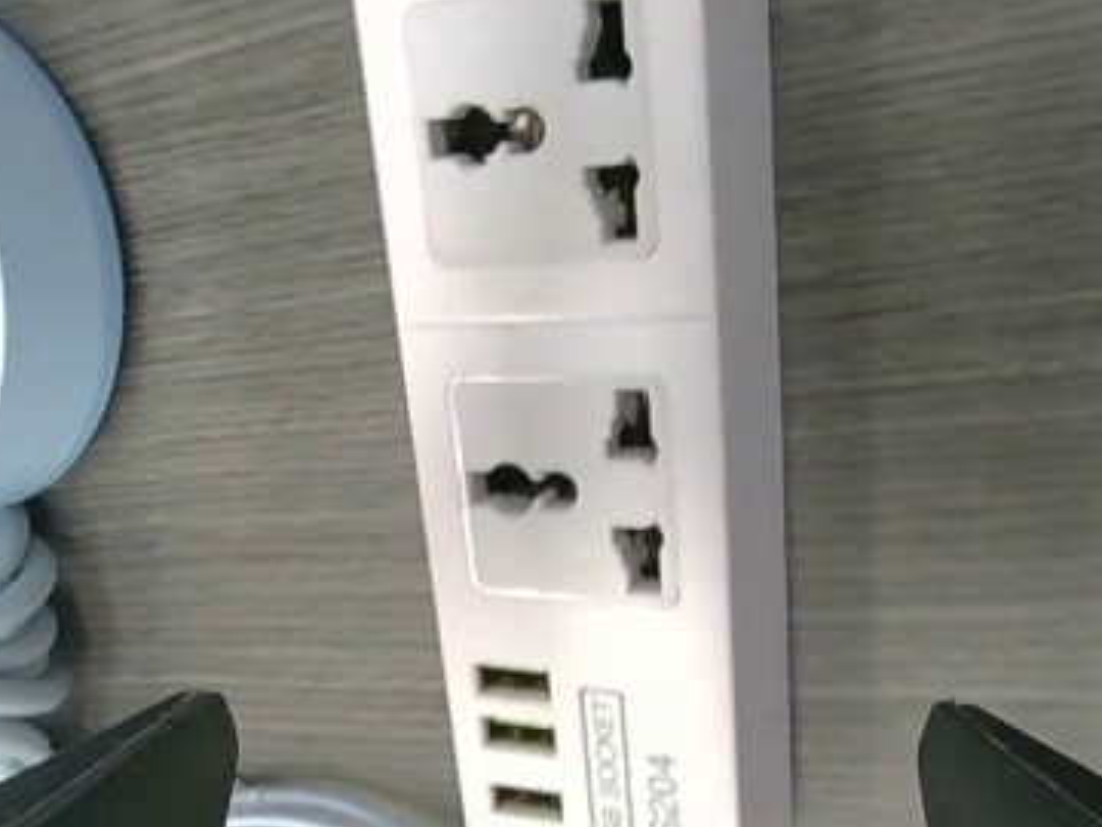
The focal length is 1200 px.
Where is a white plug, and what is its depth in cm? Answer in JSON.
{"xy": [564, 38], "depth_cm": 15.2}
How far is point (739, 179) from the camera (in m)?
0.16
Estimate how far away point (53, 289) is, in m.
0.21
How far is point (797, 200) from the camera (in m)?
0.18
